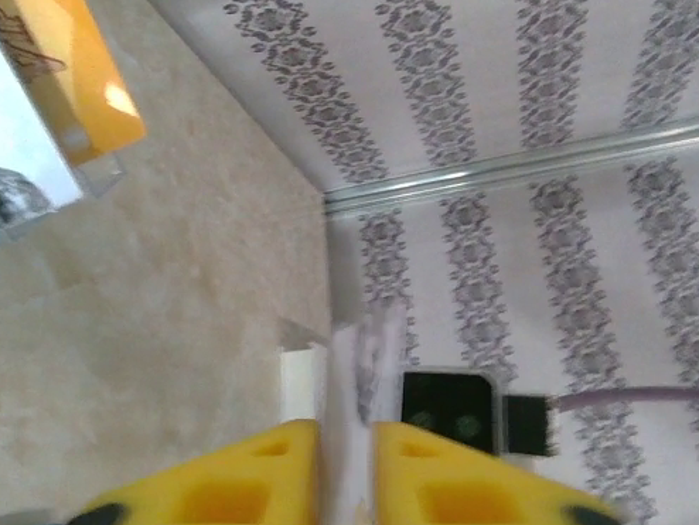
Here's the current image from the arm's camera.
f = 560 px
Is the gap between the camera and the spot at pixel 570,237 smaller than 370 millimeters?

No.

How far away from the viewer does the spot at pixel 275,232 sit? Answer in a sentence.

In this image, the depth of the spot at pixel 275,232 is roughly 648 millimeters.

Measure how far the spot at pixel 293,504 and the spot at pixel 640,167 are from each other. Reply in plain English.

Straight-line distance, the spot at pixel 293,504 to the spot at pixel 640,167: 865 millimeters.

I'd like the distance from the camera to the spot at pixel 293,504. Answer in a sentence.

The distance between the lens and the spot at pixel 293,504 is 65 millimeters.

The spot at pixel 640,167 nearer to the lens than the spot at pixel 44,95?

No.

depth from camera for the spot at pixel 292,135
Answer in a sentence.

The spot at pixel 292,135 appears at a camera distance of 729 millimeters.

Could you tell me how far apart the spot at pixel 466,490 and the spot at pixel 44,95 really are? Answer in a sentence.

As the crow flies, the spot at pixel 466,490 to the spot at pixel 44,95 is 205 millimeters.

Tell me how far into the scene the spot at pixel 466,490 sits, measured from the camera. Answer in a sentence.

The range from the camera to the spot at pixel 466,490 is 72 millimeters.

